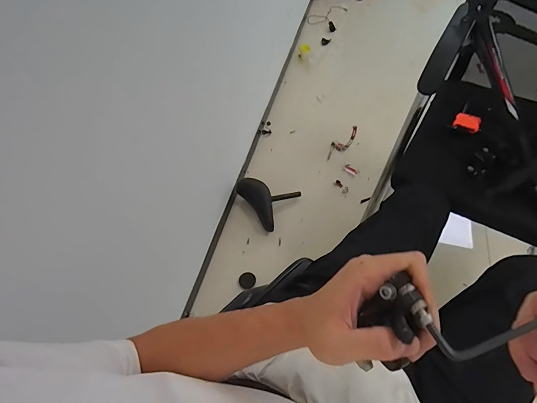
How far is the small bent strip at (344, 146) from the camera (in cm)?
138.9
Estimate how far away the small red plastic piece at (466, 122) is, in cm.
76.5
